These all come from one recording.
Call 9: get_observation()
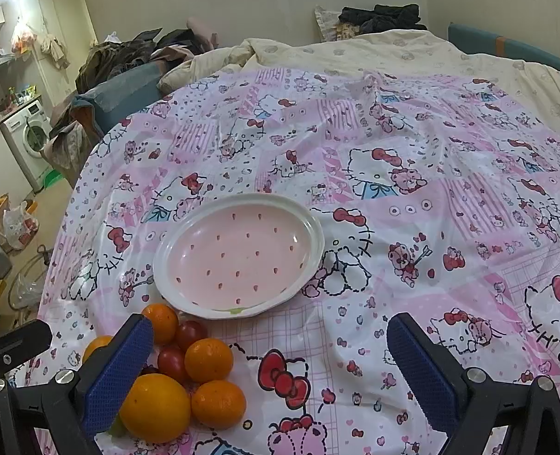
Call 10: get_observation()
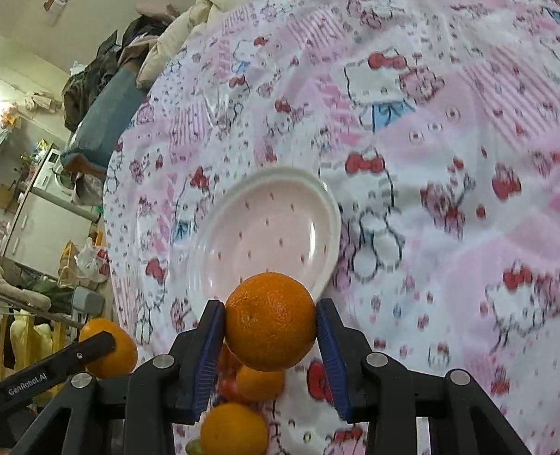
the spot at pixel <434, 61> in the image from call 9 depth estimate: 856 mm
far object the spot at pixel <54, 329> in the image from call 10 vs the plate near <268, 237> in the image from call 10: the spot at pixel <54, 329> in the image from call 10
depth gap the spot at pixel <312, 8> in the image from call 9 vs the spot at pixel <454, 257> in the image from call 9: 994 mm
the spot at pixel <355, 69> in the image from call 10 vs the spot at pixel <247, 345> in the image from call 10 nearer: the spot at pixel <247, 345> in the image from call 10
